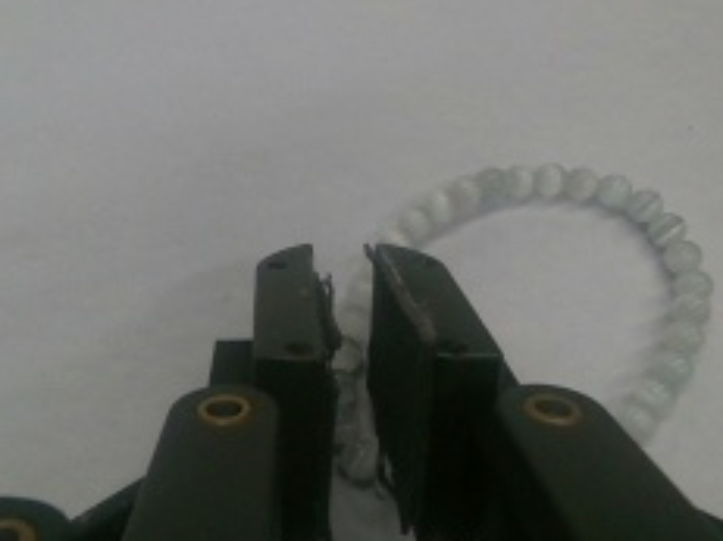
Which is closer to the camera if you compare the surface at (627, 473) and the surface at (114, 14)? Answer in a sentence. -> It looks like the surface at (627, 473) is nearer.
Which is closer to the camera if you compare the surface at (508, 464) and the surface at (7, 376)? Answer in a sentence. -> It looks like the surface at (508, 464) is nearer.
Which is closer to the camera if you compare the surface at (82, 157) and the surface at (424, 1)? Answer in a sentence. -> It looks like the surface at (82, 157) is nearer.
